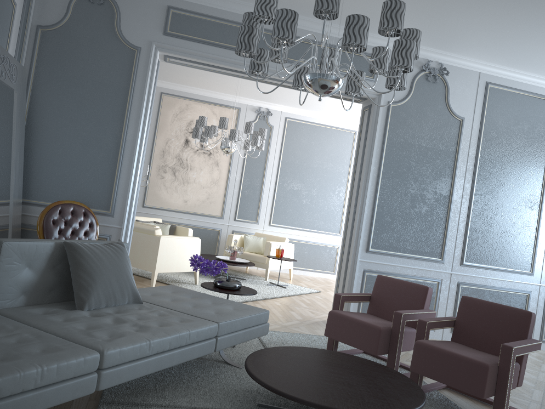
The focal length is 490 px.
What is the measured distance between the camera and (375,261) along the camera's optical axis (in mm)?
4583

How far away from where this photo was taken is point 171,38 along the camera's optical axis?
13.5 ft

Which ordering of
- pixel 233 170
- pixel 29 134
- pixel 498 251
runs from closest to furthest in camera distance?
pixel 29 134, pixel 498 251, pixel 233 170

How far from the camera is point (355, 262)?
455 cm

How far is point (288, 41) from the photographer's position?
235 cm

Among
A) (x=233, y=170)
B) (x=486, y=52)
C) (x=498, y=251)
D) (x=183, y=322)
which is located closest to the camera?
(x=183, y=322)

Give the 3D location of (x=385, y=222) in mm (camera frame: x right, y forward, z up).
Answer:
(1065, 4598, -168)

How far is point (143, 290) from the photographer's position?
10.1 feet

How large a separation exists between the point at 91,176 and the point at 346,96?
2.43 m

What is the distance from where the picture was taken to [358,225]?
4551 mm

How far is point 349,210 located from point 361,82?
207 cm

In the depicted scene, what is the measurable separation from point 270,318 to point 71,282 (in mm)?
2340

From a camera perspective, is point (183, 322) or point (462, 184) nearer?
point (183, 322)

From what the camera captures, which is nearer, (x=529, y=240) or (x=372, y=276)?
(x=372, y=276)

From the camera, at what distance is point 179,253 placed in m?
5.38

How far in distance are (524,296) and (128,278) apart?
4.11 m

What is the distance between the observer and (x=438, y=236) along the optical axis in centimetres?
472

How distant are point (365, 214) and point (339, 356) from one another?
2029 millimetres

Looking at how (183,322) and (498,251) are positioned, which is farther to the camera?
(498,251)

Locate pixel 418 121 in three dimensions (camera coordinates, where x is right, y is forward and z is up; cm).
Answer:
(140, 465, 80)

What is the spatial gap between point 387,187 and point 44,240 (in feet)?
10.3

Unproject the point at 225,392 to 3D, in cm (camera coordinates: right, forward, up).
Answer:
(-25, 256, -98)

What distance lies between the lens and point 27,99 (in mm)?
3880
